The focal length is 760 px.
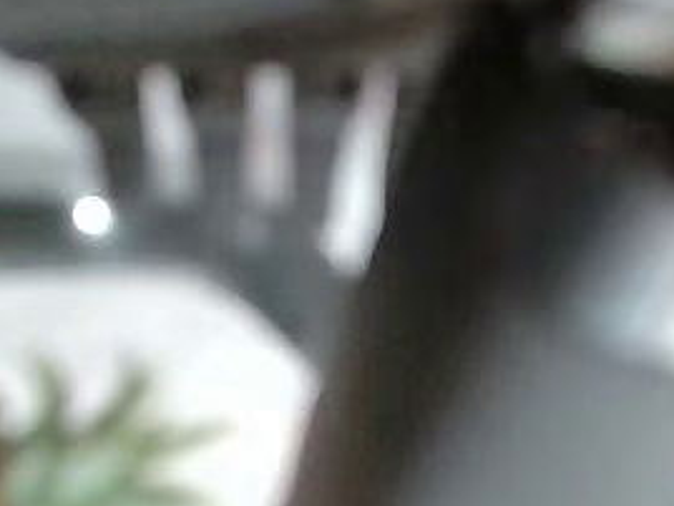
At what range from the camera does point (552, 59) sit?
53 millimetres

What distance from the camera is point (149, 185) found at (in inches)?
6.17

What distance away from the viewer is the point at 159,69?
0.244 feet

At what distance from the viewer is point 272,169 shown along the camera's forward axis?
15.8 cm

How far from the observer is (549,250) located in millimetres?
51

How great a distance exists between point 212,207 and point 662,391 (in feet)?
0.384

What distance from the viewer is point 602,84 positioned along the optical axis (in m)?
0.053

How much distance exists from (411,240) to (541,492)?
0.83 inches

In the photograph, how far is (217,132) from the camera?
0.142m

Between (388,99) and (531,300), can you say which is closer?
(531,300)

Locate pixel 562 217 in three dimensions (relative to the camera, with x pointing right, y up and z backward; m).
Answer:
(0.014, 0.002, -0.050)

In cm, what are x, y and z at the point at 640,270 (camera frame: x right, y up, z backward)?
(1.8, -0.1, -4.9)

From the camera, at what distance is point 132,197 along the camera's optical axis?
15.5cm

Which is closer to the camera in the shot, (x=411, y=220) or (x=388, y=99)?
(x=411, y=220)

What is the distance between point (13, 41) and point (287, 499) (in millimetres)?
52

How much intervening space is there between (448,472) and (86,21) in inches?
1.90

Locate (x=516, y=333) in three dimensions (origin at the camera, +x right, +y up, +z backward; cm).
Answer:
(1.2, -0.6, -5.3)

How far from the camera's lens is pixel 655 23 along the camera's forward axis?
0.054 metres

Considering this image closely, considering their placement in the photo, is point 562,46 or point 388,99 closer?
point 562,46
